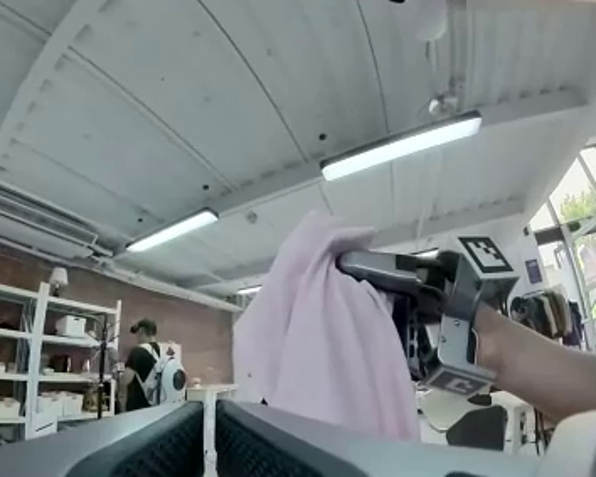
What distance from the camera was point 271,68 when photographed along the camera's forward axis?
5.333ft

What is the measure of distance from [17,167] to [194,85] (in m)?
1.951

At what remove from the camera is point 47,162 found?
161.8 cm

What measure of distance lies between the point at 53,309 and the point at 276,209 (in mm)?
3178

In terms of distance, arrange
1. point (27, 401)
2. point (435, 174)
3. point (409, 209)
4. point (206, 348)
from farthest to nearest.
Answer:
point (206, 348)
point (409, 209)
point (435, 174)
point (27, 401)

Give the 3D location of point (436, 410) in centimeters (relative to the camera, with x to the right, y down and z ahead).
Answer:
(278.4, 297.9, 411.0)

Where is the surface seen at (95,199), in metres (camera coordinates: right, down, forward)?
(-2.212, -0.526, 2.261)

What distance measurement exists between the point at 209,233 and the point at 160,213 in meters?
0.827

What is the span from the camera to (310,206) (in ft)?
10.786

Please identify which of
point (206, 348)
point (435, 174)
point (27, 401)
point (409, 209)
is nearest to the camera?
point (27, 401)

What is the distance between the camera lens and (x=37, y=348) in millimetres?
1508

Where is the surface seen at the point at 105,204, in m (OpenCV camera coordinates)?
(-2.170, -0.473, 2.386)

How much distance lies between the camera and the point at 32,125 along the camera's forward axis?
1.264 meters

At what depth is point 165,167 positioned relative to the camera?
7.193 feet

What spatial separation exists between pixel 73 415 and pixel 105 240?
2.423 m

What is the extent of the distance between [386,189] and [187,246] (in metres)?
2.890

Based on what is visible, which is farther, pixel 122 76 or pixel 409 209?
pixel 409 209

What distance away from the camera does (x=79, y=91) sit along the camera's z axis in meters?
1.263

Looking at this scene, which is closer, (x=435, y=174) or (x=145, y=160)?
(x=145, y=160)

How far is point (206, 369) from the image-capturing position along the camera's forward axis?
16.012 feet

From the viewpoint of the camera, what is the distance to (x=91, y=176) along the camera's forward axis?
1.959 m

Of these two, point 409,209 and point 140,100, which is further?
point 409,209

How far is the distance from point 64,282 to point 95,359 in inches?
49.35
